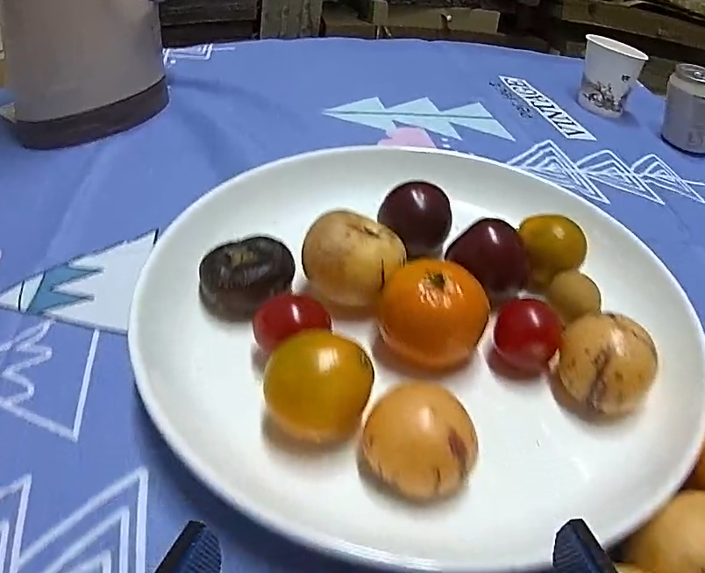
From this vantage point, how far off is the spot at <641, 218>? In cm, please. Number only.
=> 36.4
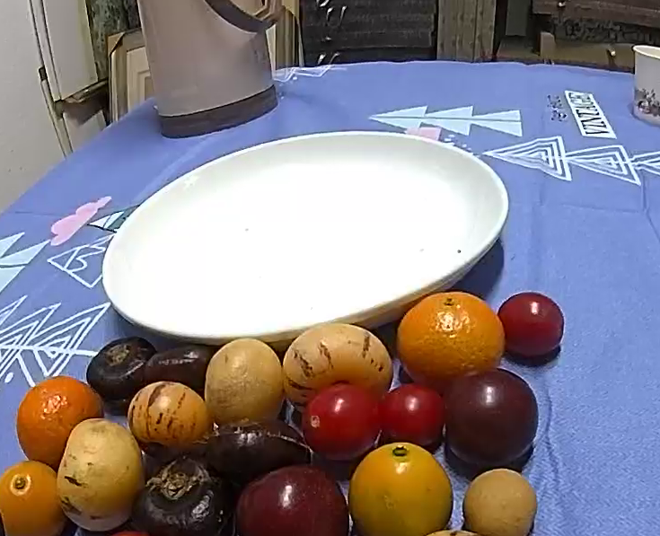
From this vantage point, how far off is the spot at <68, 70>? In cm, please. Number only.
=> 157.8
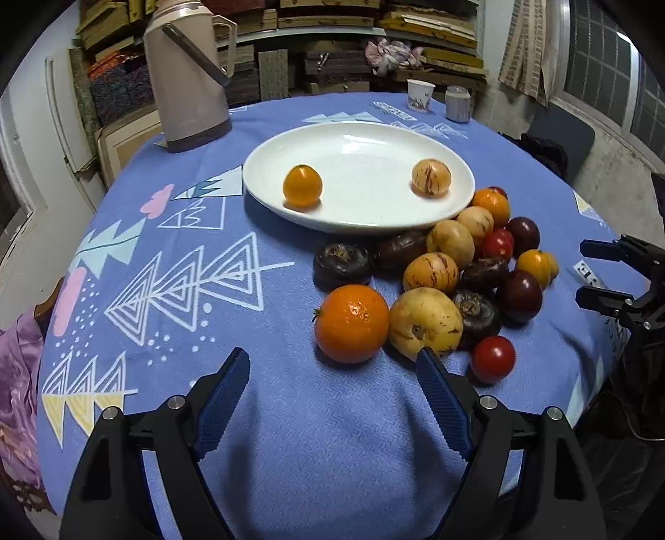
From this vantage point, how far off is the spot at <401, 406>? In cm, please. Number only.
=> 13.3
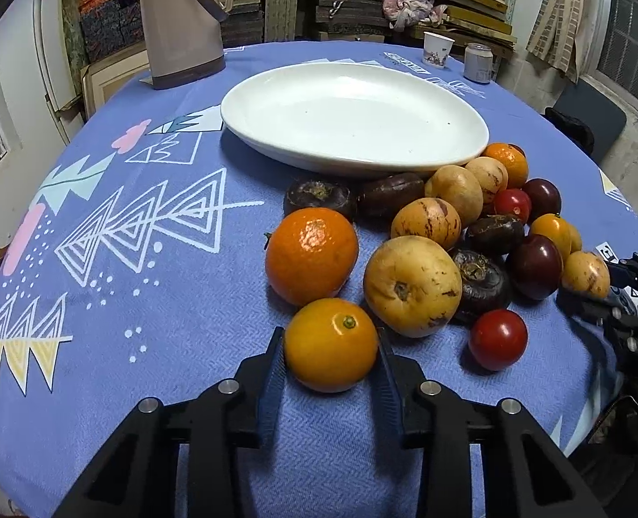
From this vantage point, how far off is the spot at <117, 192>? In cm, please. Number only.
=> 19.7
